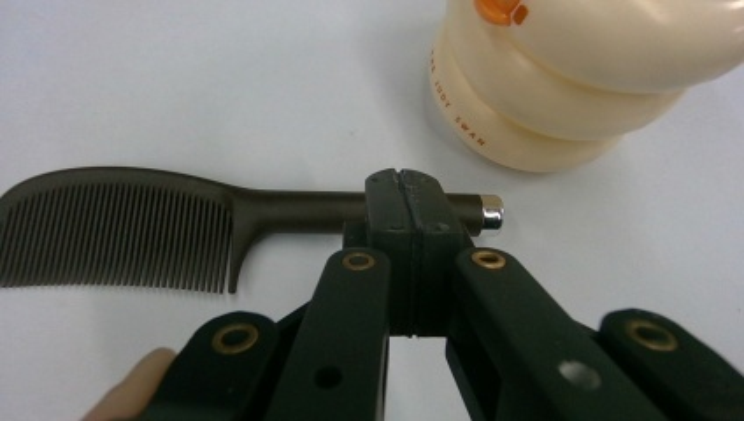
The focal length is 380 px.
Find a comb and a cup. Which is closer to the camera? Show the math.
Comb: at (114, 232), depth ≈ 15.6 cm
Cup: at (560, 79), depth ≈ 12.7 cm
Compare the depths: 12.7 < 15.6
Closer: cup
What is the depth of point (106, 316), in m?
0.153
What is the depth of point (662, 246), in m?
0.187
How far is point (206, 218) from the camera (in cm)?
16.0
